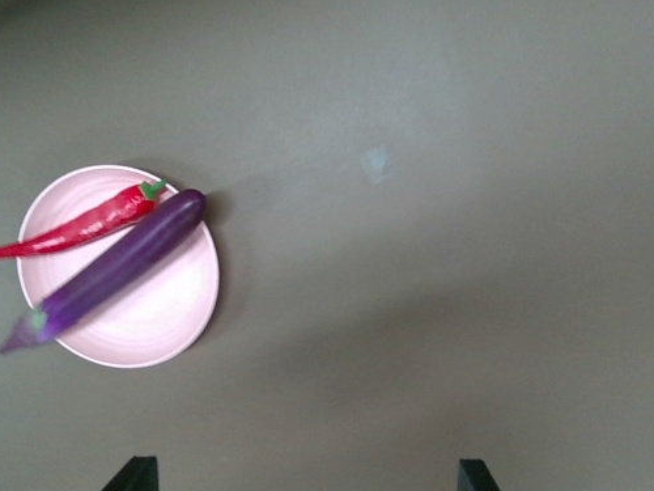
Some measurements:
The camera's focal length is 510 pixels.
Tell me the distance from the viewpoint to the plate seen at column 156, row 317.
About 51.9 cm
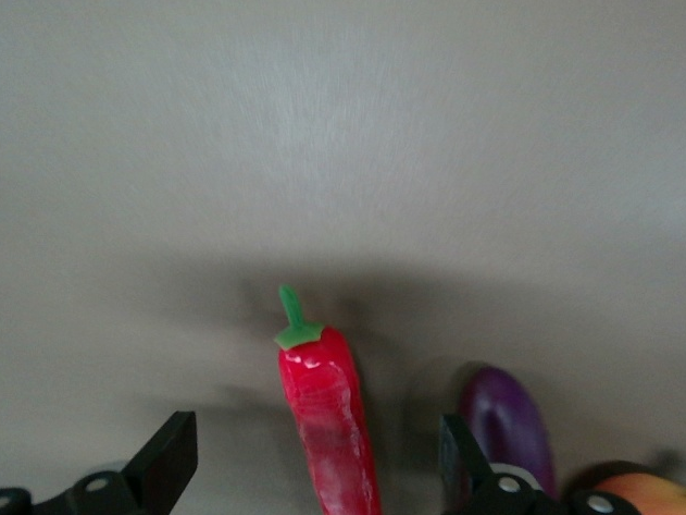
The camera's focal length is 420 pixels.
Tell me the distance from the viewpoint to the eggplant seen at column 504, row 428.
About 17.1 cm
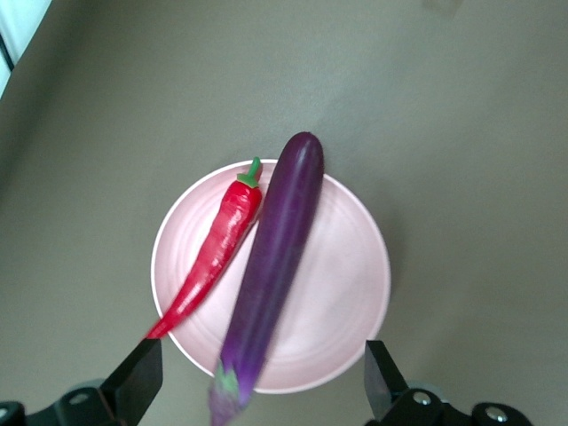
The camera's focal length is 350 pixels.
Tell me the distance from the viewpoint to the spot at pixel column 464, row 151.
About 28.5 cm
